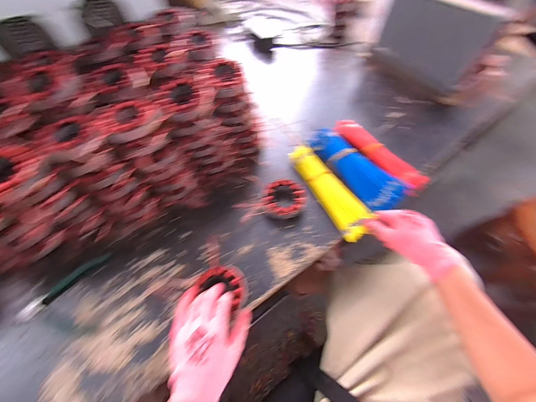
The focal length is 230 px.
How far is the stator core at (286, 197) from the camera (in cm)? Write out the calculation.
Opposite edges: (260, 199), (306, 199)
True size: about 9.9 cm
Size in pixels = 306 - 260 = 46 px
Depth = focal length * true size / size in pixels = 230 * 9.9 / 46 = 49.5 cm
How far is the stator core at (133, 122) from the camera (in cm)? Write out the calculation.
Opposite edges: (98, 129), (162, 111)
True size: about 11.4 cm
Size in pixels = sqrt((162 - 98)^2 + (129 - 111)^2) = 66 px
Depth = focal length * true size / size in pixels = 230 * 11.4 / 66 = 39.7 cm
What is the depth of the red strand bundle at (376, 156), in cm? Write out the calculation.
Opposite edges: (336, 122), (422, 188)
True size: about 26.8 cm
Size in pixels = sqrt((422 - 336)^2 + (188 - 122)^2) = 108 px
Depth = focal length * true size / size in pixels = 230 * 26.8 / 108 = 57.1 cm
